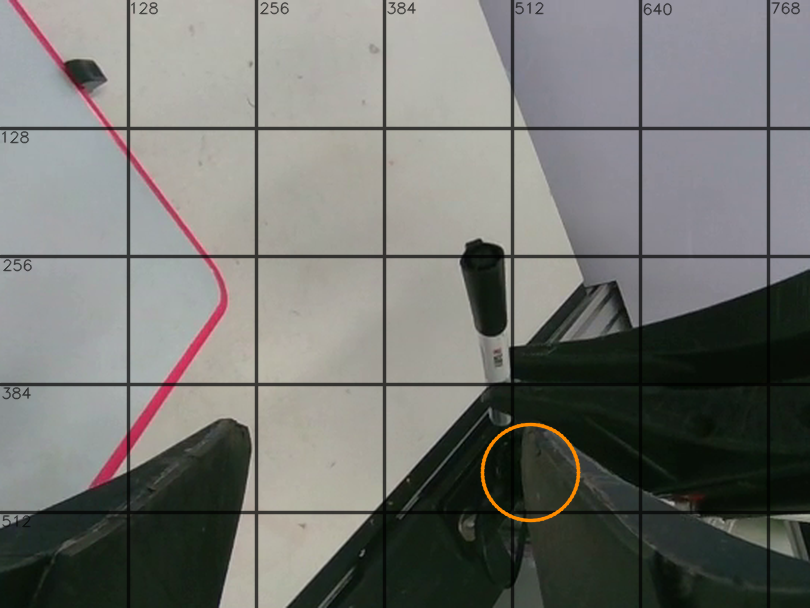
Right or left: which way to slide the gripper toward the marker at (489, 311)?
Right
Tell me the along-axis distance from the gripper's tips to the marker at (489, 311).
5.3 cm
